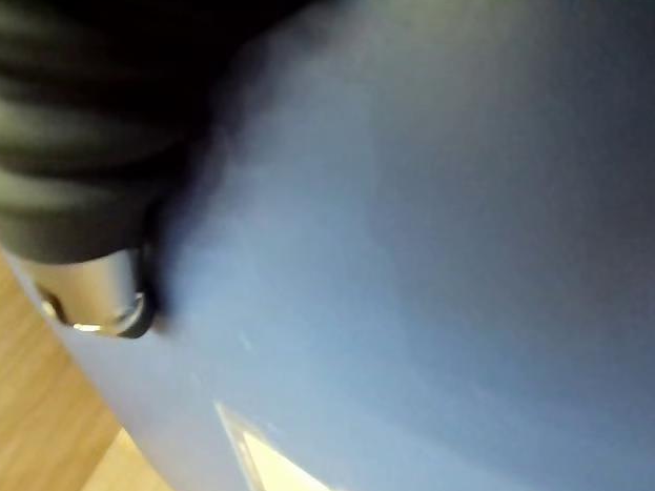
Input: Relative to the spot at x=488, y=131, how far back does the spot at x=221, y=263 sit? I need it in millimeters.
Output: About 35 mm further away.
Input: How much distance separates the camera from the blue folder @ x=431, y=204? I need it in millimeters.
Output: Its depth is about 43 mm.
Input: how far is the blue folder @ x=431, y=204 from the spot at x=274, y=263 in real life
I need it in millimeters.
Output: They're about 32 mm apart.
